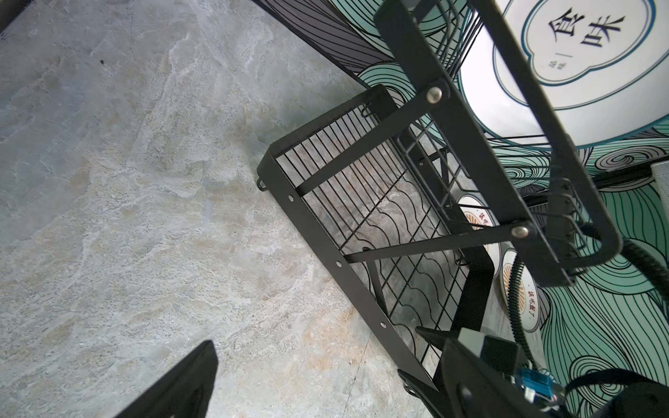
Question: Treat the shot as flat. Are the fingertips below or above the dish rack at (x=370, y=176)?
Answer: Below

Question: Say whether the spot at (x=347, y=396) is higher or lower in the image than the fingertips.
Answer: Lower

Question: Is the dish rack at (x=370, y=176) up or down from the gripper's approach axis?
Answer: Down

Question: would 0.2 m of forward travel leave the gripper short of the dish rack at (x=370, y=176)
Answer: Yes

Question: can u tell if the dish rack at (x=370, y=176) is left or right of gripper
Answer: right

